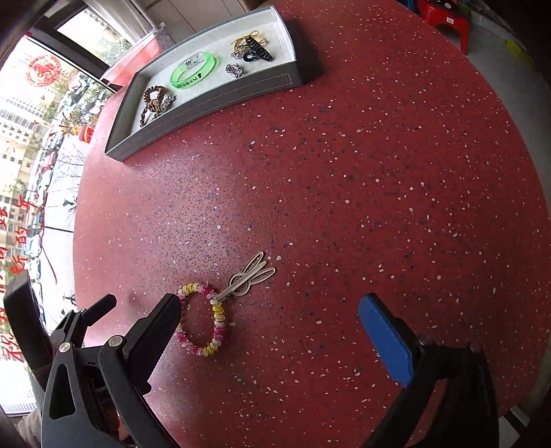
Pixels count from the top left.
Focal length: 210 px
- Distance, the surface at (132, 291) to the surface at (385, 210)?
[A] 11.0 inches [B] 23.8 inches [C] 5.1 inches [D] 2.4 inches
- A
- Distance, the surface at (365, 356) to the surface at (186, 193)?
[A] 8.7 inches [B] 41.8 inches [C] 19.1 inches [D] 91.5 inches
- A
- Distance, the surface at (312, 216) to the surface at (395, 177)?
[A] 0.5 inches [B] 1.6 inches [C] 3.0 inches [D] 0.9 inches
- C
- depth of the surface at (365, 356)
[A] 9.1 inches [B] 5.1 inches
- B
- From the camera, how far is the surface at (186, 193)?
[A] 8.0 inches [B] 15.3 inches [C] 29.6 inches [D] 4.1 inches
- A
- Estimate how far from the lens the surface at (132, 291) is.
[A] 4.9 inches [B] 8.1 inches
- B
